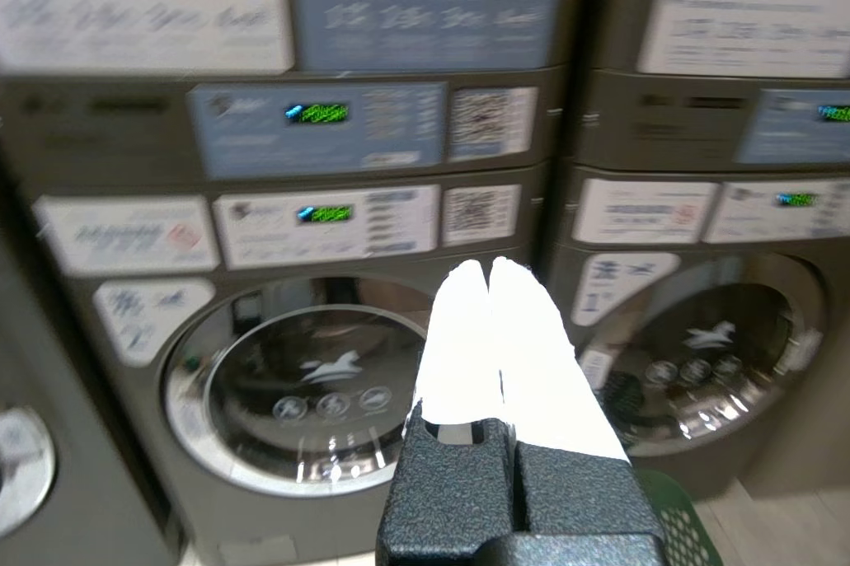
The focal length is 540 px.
| estimated 3D distance, the QR sticker at pixel column 479, row 207 to the green laundry basket at pixel column 695, row 563 | 940 mm |
| foreground pick, the QR sticker at pixel column 479, row 207 vs the green laundry basket | The QR sticker |
| the QR sticker at pixel column 479, row 207 aperture needed | 112 mm |
